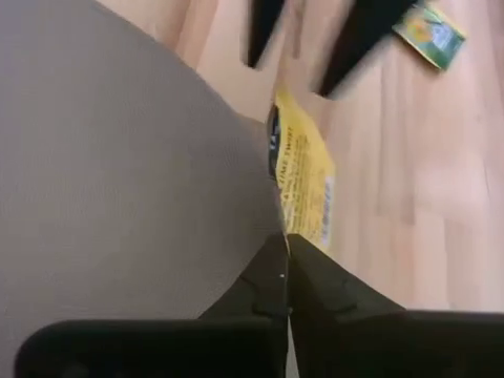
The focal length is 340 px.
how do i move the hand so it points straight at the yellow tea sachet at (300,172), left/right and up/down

0.006 m right / 0.019 m up

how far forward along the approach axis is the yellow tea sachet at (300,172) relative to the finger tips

0.021 m

